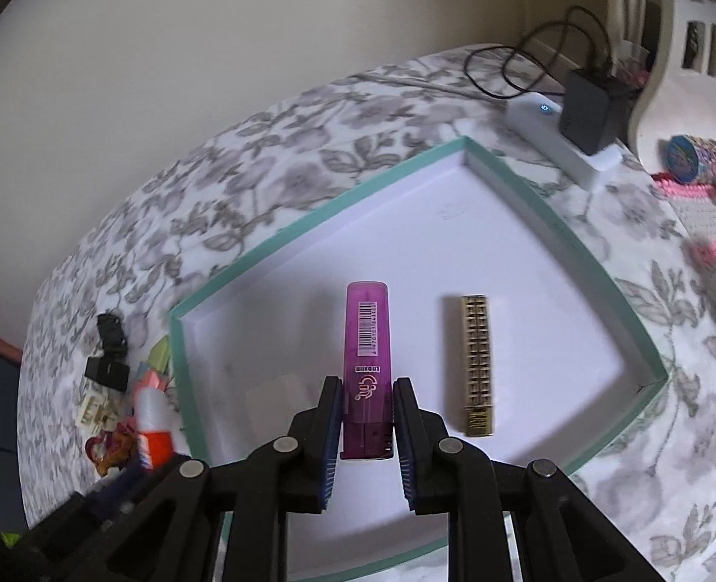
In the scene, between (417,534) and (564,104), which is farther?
(564,104)

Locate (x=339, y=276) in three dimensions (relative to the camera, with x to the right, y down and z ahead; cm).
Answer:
(-1.4, -1.1, 22.7)

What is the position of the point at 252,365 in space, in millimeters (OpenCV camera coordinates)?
(-79, 55, 218)

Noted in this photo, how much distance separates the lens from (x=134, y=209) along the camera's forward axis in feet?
1.34

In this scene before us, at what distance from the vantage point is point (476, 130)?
253 millimetres

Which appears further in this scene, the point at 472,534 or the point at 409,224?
the point at 409,224

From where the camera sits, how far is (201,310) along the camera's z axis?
0.798ft

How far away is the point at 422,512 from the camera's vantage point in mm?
63

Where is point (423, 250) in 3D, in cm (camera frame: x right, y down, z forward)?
(4.6, -2.9, 21.5)

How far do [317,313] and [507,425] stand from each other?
0.480ft

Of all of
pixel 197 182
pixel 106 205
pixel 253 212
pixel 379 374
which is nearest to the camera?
pixel 379 374

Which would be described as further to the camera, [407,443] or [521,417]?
[521,417]

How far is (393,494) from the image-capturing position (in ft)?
0.51

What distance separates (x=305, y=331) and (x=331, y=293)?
0.03m

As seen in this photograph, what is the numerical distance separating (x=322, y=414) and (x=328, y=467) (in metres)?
0.02

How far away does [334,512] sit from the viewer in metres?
0.16

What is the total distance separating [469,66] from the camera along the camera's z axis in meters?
0.31

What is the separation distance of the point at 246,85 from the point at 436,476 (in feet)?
1.66

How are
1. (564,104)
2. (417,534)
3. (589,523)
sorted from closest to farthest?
(589,523) < (417,534) < (564,104)

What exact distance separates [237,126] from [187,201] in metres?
0.14

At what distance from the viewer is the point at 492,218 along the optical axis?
0.21 m

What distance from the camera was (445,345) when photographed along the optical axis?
0.18 metres

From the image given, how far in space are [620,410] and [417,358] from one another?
14.0 cm
